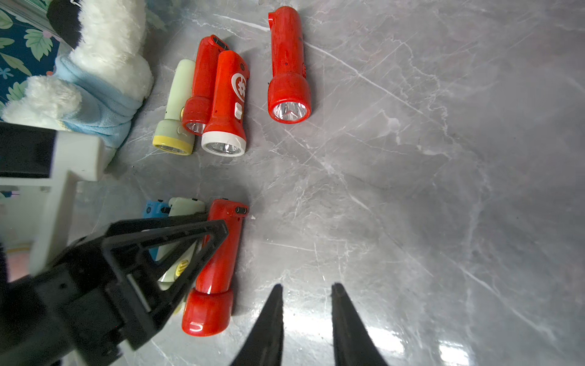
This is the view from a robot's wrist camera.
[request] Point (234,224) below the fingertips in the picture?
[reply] No.
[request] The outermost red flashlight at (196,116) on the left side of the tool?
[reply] yes
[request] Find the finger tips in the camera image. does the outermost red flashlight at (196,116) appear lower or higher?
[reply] The outermost red flashlight at (196,116) is higher in the camera image.
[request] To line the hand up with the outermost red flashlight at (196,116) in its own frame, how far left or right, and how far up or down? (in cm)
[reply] Go 12.8 centimetres left and 4.1 centimetres up.
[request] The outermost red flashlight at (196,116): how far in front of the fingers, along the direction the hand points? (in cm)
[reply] Still 18.4 centimetres.
